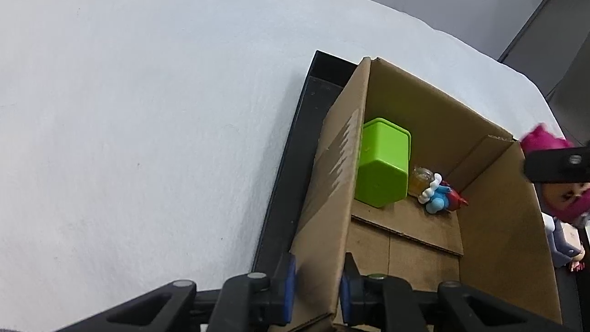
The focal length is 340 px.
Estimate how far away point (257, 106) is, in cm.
31.9
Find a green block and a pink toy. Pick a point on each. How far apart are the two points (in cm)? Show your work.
Green block: at (385, 141), depth ~ 25.7 cm
Pink toy: at (573, 203), depth ~ 15.5 cm
Offset in the image plane ~ 10.4 cm
Depth offset = 25.7 - 15.5 = 10.2 cm
Total distance = sqrt(offset in the image plane**2 + depth offset**2) = sqrt(10.4**2 + 10.2**2) = 14.6 cm
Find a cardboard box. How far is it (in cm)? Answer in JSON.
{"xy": [490, 245], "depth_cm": 25.4}
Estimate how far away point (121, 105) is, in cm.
26.5
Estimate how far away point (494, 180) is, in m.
0.276
